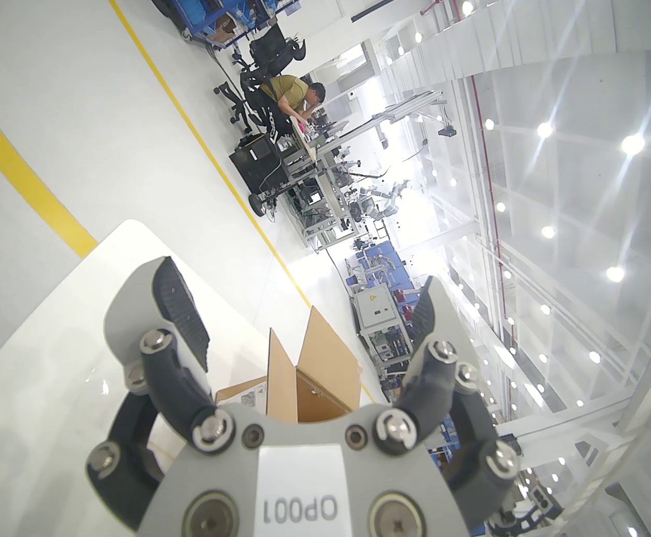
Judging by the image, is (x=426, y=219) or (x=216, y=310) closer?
(x=216, y=310)

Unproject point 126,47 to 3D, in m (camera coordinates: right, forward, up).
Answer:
(-1.338, 1.421, 1.498)

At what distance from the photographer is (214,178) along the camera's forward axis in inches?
78.48

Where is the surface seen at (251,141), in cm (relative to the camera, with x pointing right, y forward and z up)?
(-72.9, 237.9, 126.3)

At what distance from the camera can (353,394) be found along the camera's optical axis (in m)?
0.573

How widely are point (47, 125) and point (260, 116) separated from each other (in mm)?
2469

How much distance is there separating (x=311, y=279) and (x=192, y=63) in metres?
2.891

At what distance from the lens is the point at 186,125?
6.092ft

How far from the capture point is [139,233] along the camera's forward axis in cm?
40.3

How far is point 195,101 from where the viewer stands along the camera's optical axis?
2.150 m

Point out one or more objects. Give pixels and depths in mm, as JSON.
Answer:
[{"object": "box", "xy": [318, 369], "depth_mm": 447}]

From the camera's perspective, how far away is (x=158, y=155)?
1.422 m

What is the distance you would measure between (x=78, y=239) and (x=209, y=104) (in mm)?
2269

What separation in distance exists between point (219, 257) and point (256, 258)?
1.713ft

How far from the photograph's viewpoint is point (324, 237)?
4518 millimetres

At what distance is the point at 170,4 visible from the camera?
6.822 ft

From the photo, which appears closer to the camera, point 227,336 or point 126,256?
point 126,256

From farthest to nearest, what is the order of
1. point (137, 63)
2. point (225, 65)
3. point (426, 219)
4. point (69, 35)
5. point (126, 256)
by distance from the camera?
point (426, 219), point (225, 65), point (137, 63), point (69, 35), point (126, 256)
